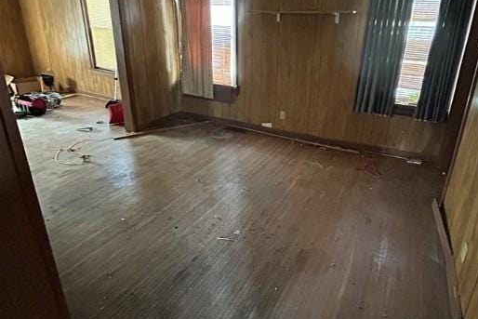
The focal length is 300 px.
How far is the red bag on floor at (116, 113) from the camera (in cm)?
473.4
